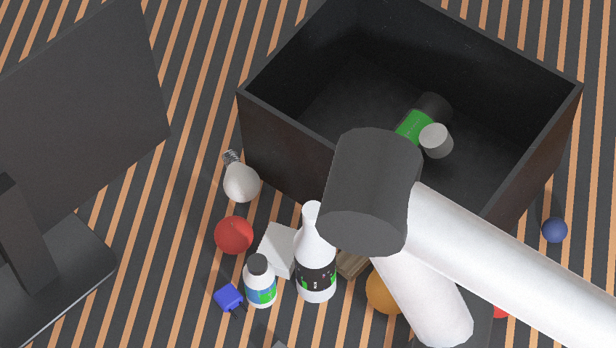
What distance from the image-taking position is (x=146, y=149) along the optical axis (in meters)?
1.738

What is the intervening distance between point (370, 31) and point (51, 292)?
654mm

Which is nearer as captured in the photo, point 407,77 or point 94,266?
point 94,266

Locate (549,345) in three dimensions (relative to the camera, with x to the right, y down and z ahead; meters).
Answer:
(0.351, 0.250, 1.664)

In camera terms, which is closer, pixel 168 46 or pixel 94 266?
pixel 94 266

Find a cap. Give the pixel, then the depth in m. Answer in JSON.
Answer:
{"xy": [436, 141], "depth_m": 1.755}

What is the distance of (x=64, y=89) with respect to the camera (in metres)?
1.493

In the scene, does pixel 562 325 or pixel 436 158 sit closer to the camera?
pixel 562 325

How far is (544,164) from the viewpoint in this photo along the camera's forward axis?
1701 mm

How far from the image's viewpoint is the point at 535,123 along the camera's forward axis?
5.795 ft

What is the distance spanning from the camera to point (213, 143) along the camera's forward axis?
1.860 metres

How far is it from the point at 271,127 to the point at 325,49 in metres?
0.224

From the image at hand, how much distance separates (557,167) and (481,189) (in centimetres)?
13.0

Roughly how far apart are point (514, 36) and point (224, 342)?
0.732m

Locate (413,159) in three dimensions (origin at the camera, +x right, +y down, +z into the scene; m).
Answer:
(0.114, -0.015, 1.237)

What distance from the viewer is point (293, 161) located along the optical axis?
1.696 m

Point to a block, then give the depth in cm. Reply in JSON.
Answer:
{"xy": [351, 264], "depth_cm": 171.7}

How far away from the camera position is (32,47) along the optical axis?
1971mm

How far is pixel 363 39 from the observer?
189.7 centimetres
